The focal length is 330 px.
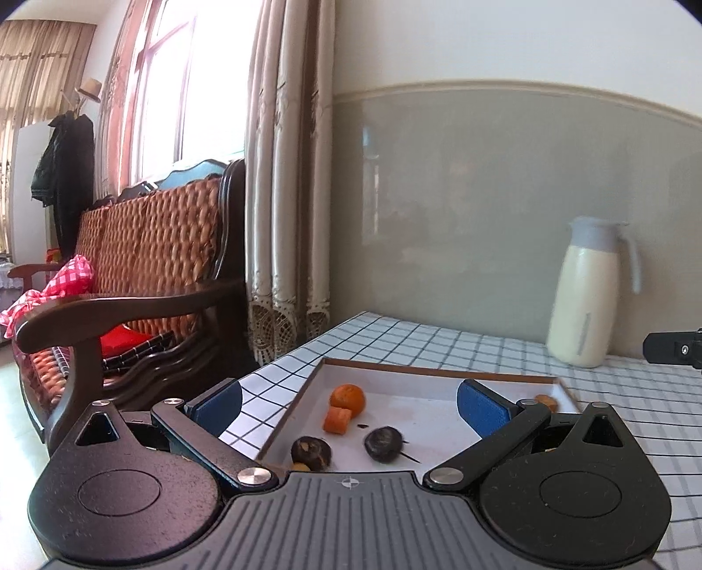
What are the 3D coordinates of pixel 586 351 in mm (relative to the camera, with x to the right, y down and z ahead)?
(421, 88, 473)

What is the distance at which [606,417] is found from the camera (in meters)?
0.07

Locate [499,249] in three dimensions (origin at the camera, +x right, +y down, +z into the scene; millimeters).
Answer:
(311, -111, 633)

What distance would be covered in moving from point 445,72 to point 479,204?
33.2 centimetres

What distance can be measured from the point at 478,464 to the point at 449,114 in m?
0.74

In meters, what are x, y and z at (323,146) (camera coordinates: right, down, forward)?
(-0.065, -0.357, 0.692)

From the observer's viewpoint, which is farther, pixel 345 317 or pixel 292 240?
pixel 345 317

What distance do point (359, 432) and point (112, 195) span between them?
186.1cm

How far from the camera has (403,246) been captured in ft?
2.42

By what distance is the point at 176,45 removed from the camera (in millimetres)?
1152

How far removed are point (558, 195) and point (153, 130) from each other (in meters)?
1.82

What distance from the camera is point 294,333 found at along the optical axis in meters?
0.76

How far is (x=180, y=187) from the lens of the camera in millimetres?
897

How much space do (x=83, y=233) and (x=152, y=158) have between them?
0.64m

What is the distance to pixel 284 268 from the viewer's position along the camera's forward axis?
0.73 meters

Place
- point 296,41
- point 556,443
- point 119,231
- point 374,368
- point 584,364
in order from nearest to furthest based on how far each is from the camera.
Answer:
point 556,443
point 374,368
point 584,364
point 296,41
point 119,231

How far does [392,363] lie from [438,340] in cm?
14.9

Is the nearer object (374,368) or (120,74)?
(374,368)

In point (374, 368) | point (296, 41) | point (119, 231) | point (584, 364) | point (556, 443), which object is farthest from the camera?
point (119, 231)

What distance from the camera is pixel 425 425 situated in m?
0.36

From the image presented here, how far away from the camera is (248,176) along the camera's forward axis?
0.73 meters

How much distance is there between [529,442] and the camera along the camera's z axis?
75 millimetres
